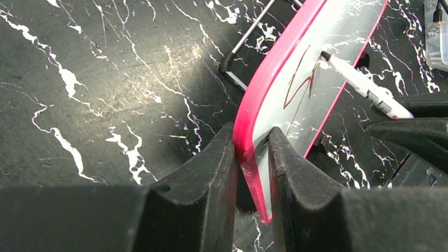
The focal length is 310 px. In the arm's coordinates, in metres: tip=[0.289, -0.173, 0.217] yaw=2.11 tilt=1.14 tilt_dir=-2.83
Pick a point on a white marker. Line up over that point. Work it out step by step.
White marker: pixel (373, 92)
Spot straight below the gripper: (169, 144)
Error right in the image: about 0.076 m
Error up in the image: about 0.023 m
Image right, in the arm's axes = (cos(yaw), sin(yaw)) = (cos(2.11), sin(2.11)) = (-0.513, 0.858)
Image up, in the arm's axes = (-sin(yaw), cos(yaw)) = (-0.858, -0.513)
Move = error right * image right + error up * image up = 0.076 * (-0.513, 0.858) + 0.023 * (-0.858, -0.513) = (-0.059, 0.053) m
Target = tip + move = (0.289, -0.173) + (-0.059, 0.053) = (0.230, -0.120) m
Length of the move = sqrt((-0.059)^2 + 0.053^2) = 0.079 m
Lined up before the move (within 0.02 m)? 0.079 >= 0.02, so no
